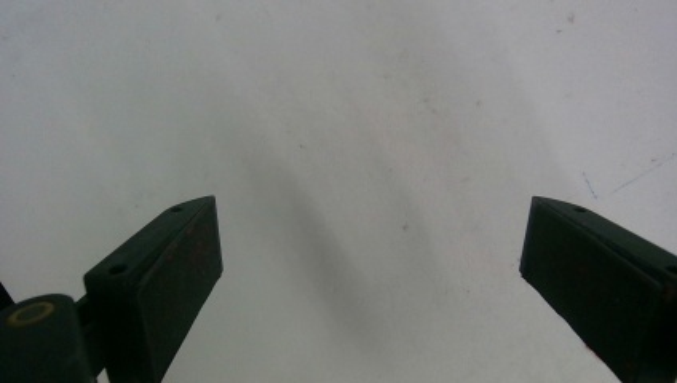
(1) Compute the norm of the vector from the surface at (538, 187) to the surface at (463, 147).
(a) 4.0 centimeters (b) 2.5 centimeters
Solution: a
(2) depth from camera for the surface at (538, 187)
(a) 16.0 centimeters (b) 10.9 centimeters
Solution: a
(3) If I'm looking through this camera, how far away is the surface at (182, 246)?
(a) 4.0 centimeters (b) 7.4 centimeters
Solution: b
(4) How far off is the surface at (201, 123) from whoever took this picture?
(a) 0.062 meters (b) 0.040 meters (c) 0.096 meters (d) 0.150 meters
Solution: d
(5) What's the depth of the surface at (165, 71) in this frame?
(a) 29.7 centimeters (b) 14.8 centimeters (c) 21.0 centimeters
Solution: b
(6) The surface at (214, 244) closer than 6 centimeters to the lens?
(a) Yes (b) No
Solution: b
